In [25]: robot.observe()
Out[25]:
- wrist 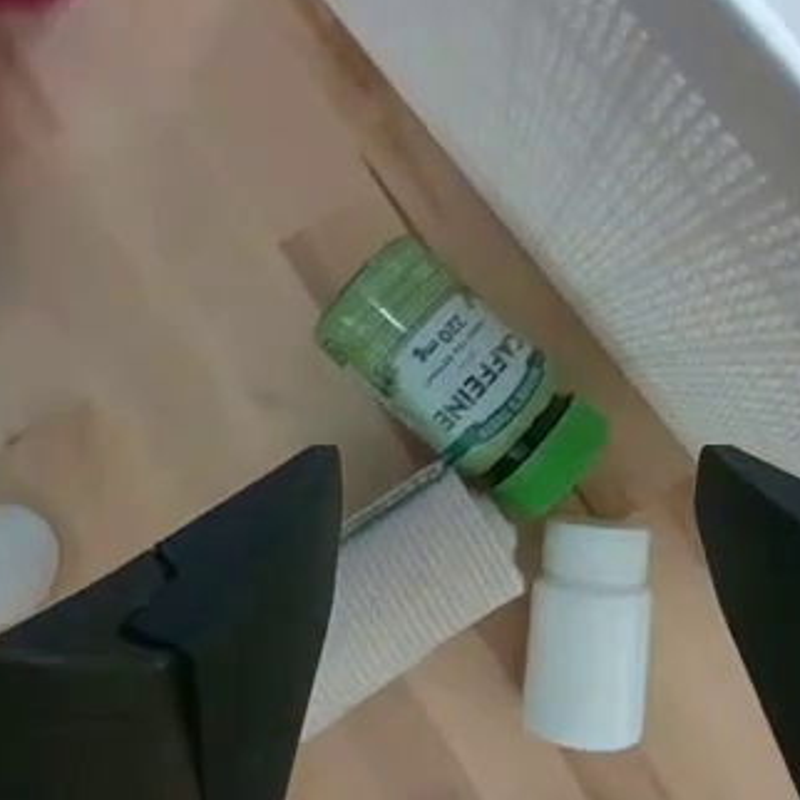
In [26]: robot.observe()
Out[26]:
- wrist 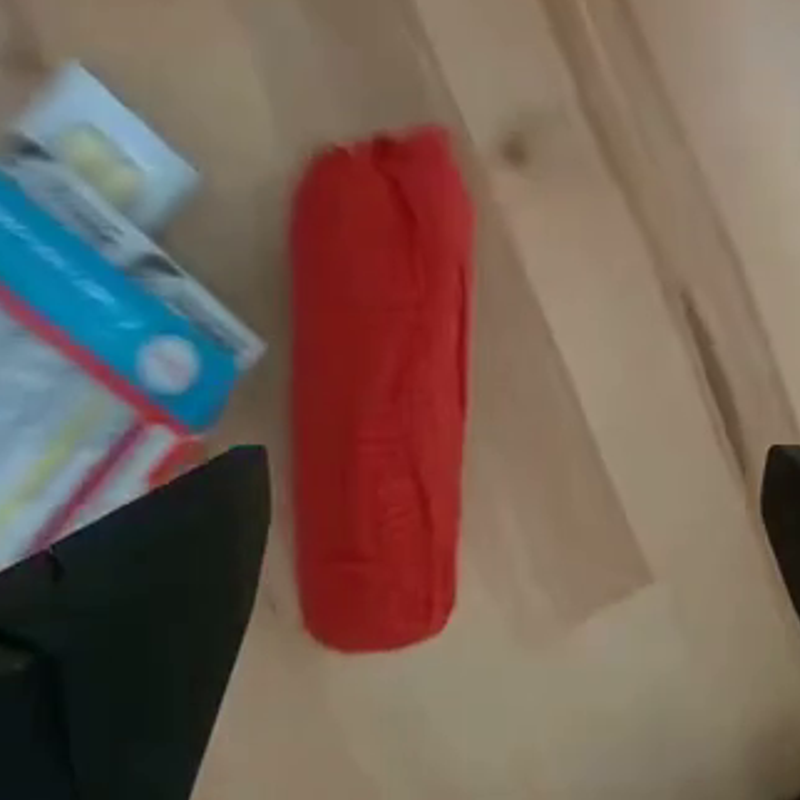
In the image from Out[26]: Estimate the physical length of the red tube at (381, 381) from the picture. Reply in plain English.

My estimate is 0.121 m.

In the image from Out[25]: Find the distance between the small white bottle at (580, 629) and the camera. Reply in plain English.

Looks like 0.269 m.

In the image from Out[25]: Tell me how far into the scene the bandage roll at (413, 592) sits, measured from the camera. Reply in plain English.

Close to 0.262 m.

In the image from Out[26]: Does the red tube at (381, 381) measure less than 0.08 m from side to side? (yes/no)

Yes.

